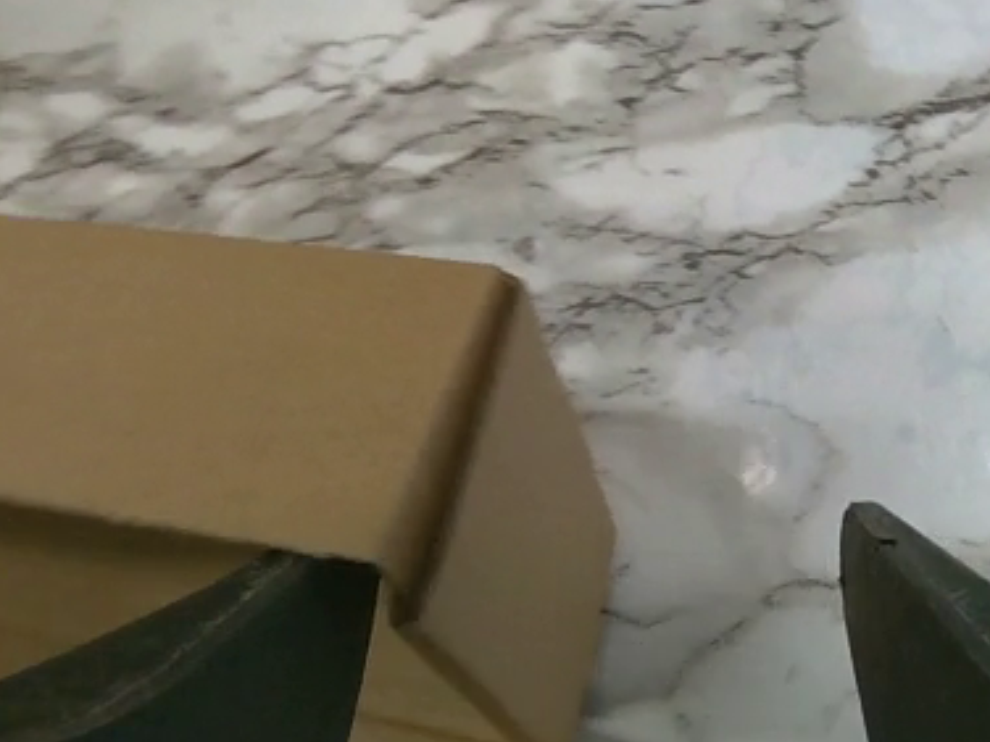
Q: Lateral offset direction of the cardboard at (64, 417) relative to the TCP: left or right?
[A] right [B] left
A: [B] left
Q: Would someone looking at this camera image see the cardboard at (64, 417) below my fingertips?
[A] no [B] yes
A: [A] no
